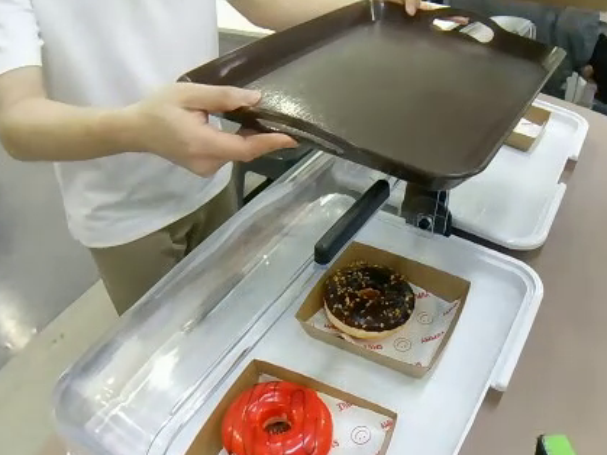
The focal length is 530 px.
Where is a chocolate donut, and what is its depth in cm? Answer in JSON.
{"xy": [371, 296], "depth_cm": 52.5}
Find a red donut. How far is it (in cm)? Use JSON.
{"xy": [278, 429], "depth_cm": 42.5}
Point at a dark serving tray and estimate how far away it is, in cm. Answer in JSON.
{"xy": [388, 87], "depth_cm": 50.4}
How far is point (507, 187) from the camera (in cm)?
71.1
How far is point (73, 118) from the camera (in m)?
0.430
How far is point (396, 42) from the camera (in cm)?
58.9
